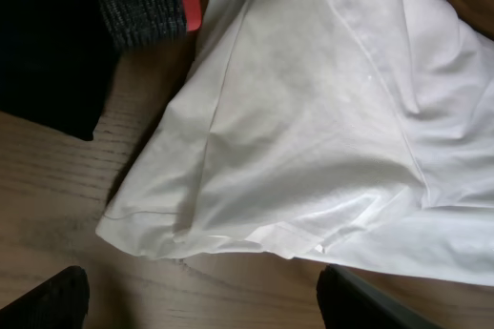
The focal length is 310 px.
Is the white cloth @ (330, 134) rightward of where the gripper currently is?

Yep.

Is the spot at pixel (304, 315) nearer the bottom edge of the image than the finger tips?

Yep.

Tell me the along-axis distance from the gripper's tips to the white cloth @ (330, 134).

About 15.2 cm.

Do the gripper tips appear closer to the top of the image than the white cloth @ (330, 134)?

Nope.

